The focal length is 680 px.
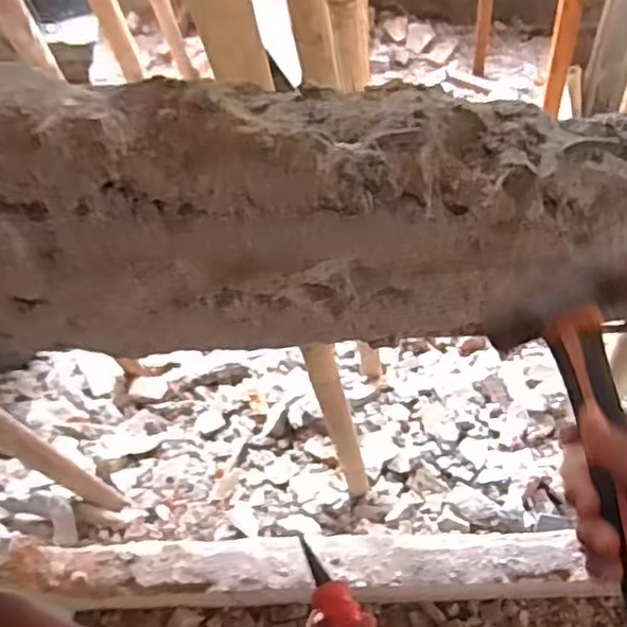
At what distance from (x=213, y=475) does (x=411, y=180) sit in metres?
1.750

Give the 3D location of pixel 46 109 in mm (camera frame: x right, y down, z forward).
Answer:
(-150, -112, 481)

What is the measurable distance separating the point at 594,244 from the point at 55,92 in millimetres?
366

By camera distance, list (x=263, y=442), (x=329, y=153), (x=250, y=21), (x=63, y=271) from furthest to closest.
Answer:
(x=263, y=442) > (x=250, y=21) > (x=63, y=271) > (x=329, y=153)

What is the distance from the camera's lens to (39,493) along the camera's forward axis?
6.547 feet

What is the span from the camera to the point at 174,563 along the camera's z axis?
175.3 cm

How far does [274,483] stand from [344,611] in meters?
1.556

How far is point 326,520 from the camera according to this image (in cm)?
190.3

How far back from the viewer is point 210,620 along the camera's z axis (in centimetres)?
185.9

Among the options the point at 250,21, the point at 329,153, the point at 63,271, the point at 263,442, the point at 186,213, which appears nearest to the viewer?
the point at 329,153

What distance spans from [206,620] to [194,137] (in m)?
1.704

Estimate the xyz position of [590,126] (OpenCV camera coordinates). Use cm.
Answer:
(20.3, -13.4, 50.1)

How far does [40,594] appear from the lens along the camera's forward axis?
1.632m

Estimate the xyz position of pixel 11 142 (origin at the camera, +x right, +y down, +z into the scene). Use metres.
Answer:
(-0.174, -0.094, 0.489)

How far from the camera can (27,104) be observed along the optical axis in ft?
1.600

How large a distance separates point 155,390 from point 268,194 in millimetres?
2036

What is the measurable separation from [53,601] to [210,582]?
38.1cm

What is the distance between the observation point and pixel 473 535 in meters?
1.798

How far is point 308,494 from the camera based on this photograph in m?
1.971

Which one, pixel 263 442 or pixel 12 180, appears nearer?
pixel 12 180

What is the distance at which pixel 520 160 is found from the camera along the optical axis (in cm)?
49.0

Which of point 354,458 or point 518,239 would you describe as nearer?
point 518,239

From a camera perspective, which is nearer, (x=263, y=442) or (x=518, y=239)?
(x=518, y=239)
